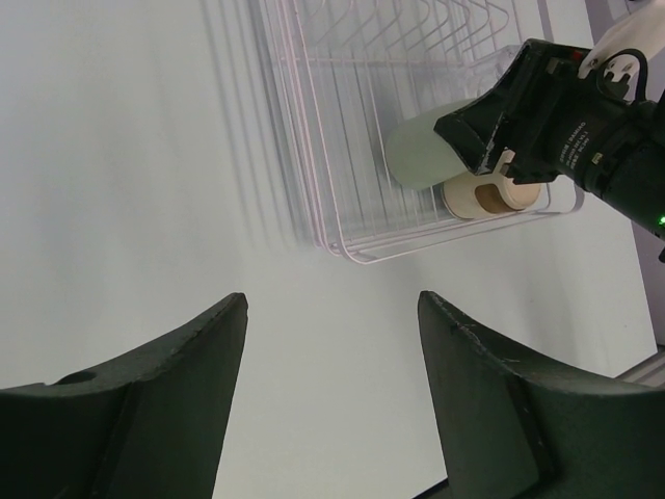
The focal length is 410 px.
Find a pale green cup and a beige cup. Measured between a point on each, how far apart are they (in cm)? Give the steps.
Pale green cup: pixel (416, 154), depth ≈ 41.7 cm
Beige cup: pixel (480, 198), depth ≈ 43.8 cm
Difference across the image ≈ 8.5 cm
Depth difference = 43.8 − 41.7 = 2.1 cm
Distance = √(difference across the image² + depth difference²) = √(8.5² + 2.1²) = 8.8 cm
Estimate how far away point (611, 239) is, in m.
0.644
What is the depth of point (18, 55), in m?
0.321
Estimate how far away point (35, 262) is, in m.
0.318
